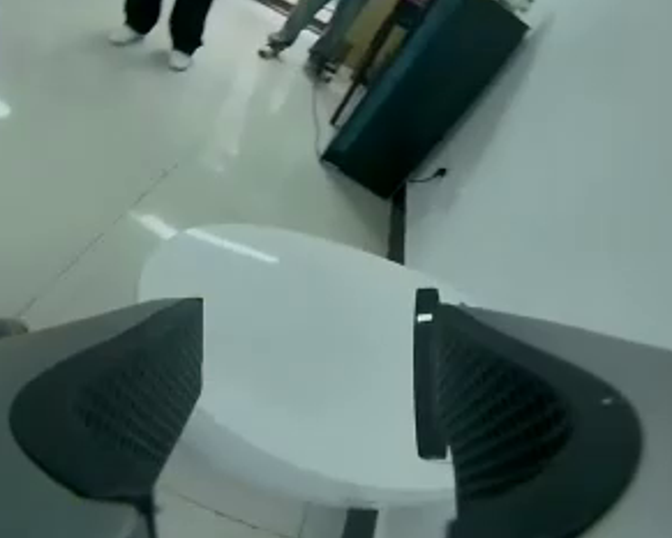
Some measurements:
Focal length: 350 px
Q: For the surface at <511, 49> and the surface at <606, 259>, which is farther from the camera?
A: the surface at <511, 49>
Q: For the surface at <199, 3> and the surface at <17, 135>, which is farther from the camera?
A: the surface at <199, 3>
Q: For the surface at <405, 178> and the surface at <576, 86>, which is farther from the camera?
A: the surface at <405, 178>
Q: Range to the surface at <555, 262>?
A: ~69.0 centimetres
Q: The surface at <555, 262> is how far from the surface at <17, 135>?
A: ~153.8 centimetres
